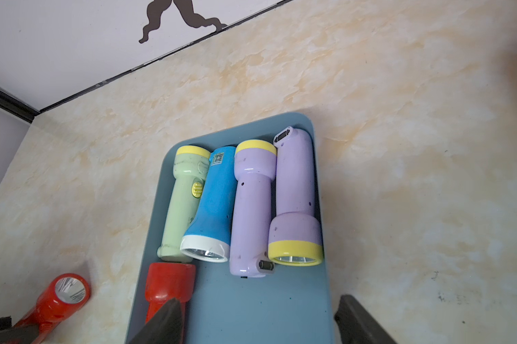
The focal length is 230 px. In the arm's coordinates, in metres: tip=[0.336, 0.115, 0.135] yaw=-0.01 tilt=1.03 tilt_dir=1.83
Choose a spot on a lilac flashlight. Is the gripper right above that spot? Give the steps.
Lilac flashlight: at (255, 159)
Spot straight below the gripper: (319, 317)
Error right in the picture: about -0.038 m
Error up in the picture: about 0.127 m
Picture right, in the arm's axes = (cos(yaw), sin(yaw)) = (cos(-0.01), sin(-0.01)) = (1.000, -0.010)
Picture up, in the arm's axes = (-sin(yaw), cos(yaw)) = (0.010, 1.000)
Move = error right * picture right + error up * picture up = -0.038 * (1.000, -0.010) + 0.127 * (0.010, 1.000) = (-0.037, 0.127) m
Target = tip + move = (0.336, 0.115) + (-0.037, 0.127) = (0.299, 0.242) m
Length of the move = sqrt((-0.037)^2 + 0.127^2) = 0.132 m
Lined up (within 0.02 m)? 0.132 >= 0.02, so no
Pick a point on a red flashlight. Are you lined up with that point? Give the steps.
Red flashlight: at (64, 296)
Spot straight below the gripper: (319, 317)
Error right in the picture: about -0.298 m
Error up in the picture: about 0.017 m
Picture right, in the arm's axes = (cos(yaw), sin(yaw)) = (cos(-0.01), sin(-0.01)) = (1.000, -0.010)
Picture up, in the arm's axes = (-sin(yaw), cos(yaw)) = (0.010, 1.000)
Move = error right * picture right + error up * picture up = -0.298 * (1.000, -0.010) + 0.017 * (0.010, 1.000) = (-0.298, 0.020) m
Target = tip + move = (0.336, 0.115) + (-0.298, 0.020) = (0.038, 0.135) m
Length of the move = sqrt((-0.298)^2 + 0.020^2) = 0.299 m
Lined up (within 0.02 m)? 0.299 >= 0.02, so no
